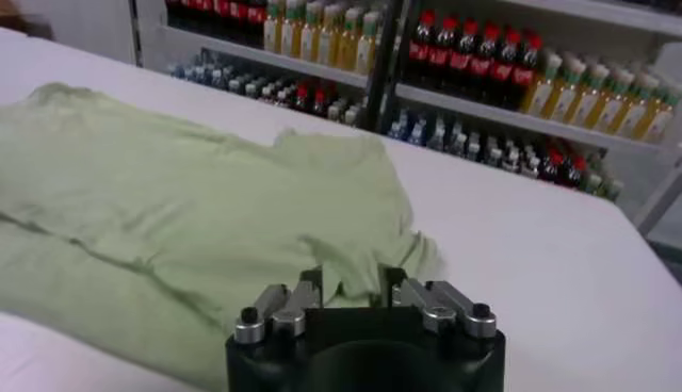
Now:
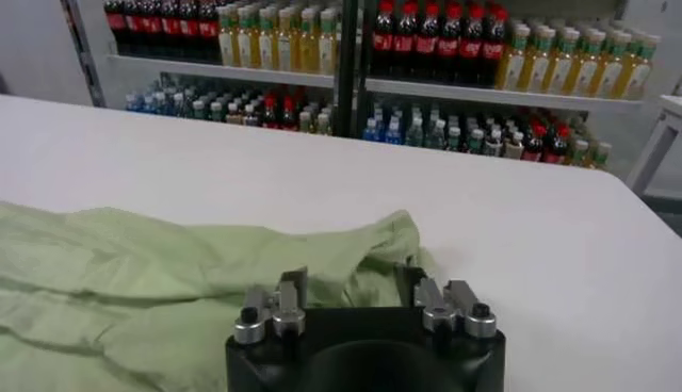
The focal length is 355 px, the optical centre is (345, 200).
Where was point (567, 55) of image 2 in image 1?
[594, 92]
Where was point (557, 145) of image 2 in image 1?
[571, 176]
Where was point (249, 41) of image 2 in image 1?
[292, 31]
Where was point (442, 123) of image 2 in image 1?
[463, 137]
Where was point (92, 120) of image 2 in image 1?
[149, 83]
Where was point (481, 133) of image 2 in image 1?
[499, 153]
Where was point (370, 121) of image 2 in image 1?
[394, 125]
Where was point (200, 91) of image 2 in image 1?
[237, 71]
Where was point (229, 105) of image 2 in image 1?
[263, 89]
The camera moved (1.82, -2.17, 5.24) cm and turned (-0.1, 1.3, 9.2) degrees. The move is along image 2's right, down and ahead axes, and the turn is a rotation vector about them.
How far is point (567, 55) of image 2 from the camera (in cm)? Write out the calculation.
Same point in image 1: (594, 92)
Lens distortion: small
Without the rotation = (594, 92) rotated by (0.1, -1.3, -9.2) degrees = (562, 56)
Shift in x = 562 - 567 = -5 px, too small to triangulate
Depth by eye ≈ 109.0 cm
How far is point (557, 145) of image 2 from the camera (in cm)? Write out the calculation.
Same point in image 1: (571, 176)
Lens distortion: small
Without the rotation = (571, 176) rotated by (0.1, -1.3, -9.2) degrees = (553, 141)
Shift in x = 553 - 557 = -4 px, too small to triangulate
Depth by eye ≈ 119.9 cm
